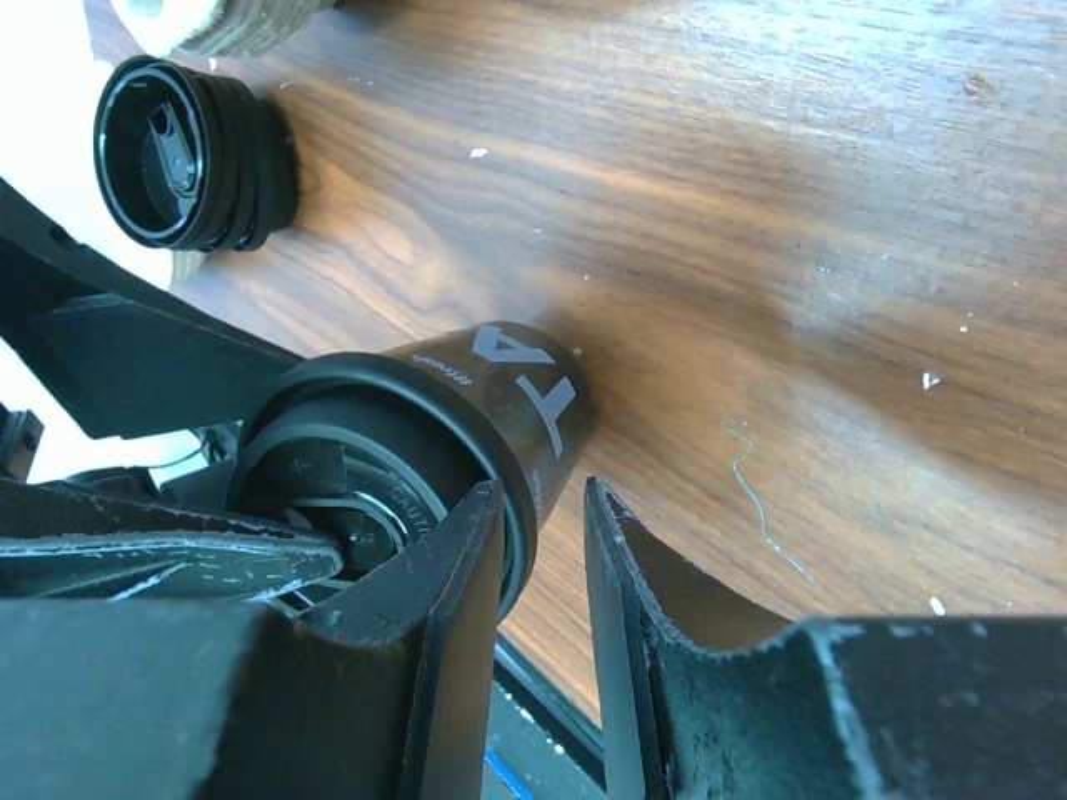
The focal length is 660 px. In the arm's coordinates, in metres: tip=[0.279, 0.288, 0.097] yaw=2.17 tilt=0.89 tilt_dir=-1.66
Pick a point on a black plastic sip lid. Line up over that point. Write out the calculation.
Black plastic sip lid: pixel (190, 154)
Spot straight below the gripper: (728, 398)
Error right in the picture ≈ -0.280 m
Error up in the picture ≈ 0.075 m
Picture right, in the arm's axes = (cos(yaw), sin(yaw)) = (cos(2.17), sin(2.17)) = (-0.564, 0.826)
Picture up, in the arm's axes = (-sin(yaw), cos(yaw)) = (-0.826, -0.564)
Move = error right × picture right + error up × picture up = -0.280 × (-0.564, 0.826) + 0.075 × (-0.826, -0.564) = (0.096, -0.274) m
Goal = tip + move = (0.279, 0.288) + (0.096, -0.274) = (0.375, 0.014) m
Length of the move = √(0.096² + (-0.274)²) = 0.290 m
Lined up before moving (within 0.02 m)? 0.290 ≥ 0.02, so no
